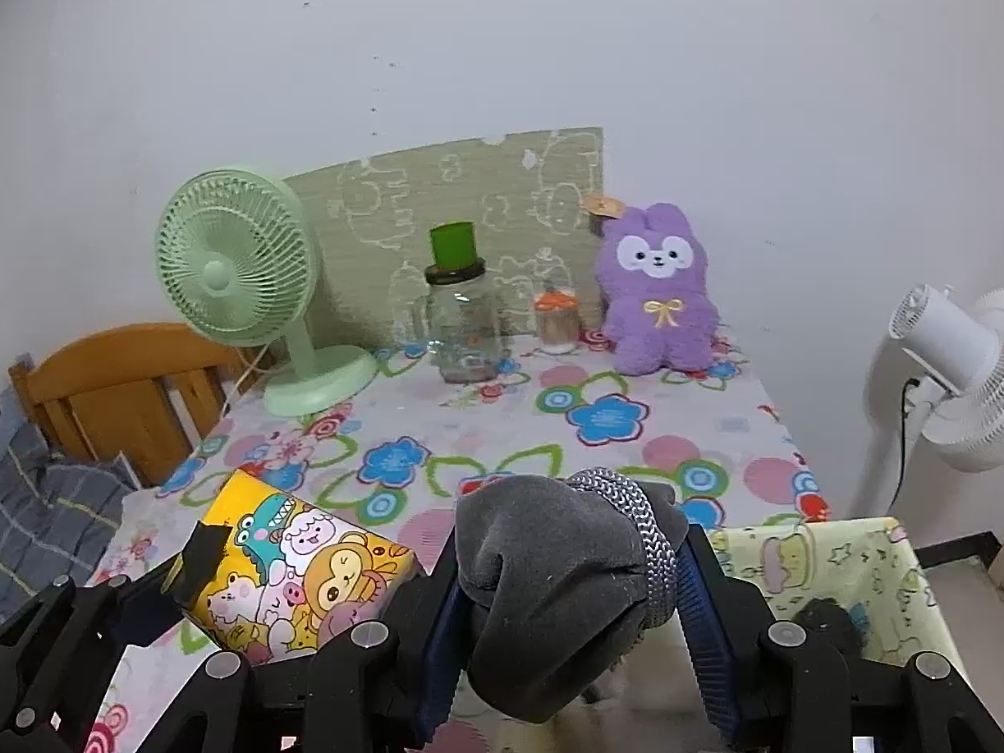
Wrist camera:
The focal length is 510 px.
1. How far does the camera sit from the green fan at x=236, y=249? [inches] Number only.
16.6
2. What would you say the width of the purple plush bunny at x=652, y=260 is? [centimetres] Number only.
11.9
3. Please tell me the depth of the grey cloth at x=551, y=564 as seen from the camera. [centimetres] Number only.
8.7
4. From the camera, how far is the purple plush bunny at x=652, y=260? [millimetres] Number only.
575
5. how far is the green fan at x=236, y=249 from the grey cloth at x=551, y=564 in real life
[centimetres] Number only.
52.1
